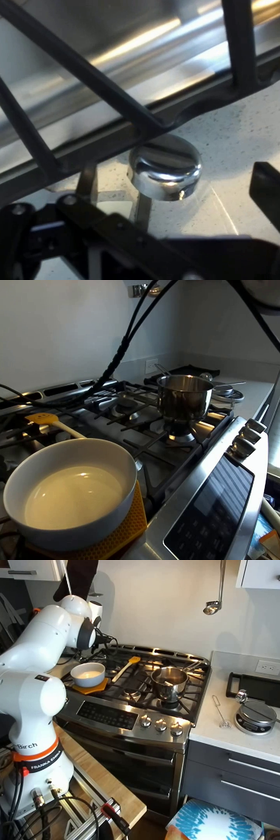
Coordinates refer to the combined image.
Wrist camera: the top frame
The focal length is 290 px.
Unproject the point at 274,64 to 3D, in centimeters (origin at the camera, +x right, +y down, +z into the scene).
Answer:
(8.1, -4.6, 17.9)

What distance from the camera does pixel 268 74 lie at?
17.8 cm

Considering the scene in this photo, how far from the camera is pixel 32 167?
191 mm

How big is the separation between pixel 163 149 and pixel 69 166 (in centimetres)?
7.2

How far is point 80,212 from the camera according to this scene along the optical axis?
0.348 feet

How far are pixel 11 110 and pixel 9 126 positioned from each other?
2.67 inches

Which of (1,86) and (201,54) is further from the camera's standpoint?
(201,54)

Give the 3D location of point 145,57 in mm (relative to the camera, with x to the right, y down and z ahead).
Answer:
(4, -57, 198)

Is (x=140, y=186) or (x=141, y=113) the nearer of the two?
(x=141, y=113)

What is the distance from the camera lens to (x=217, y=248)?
0.09 meters

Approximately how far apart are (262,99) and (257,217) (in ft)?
0.61

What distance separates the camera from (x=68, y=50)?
5.21 inches

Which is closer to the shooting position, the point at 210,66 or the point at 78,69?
the point at 78,69

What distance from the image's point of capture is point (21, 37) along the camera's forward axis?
172 millimetres

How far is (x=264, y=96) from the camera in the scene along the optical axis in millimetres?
244

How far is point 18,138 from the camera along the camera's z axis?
210 millimetres

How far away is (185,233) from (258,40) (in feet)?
0.79
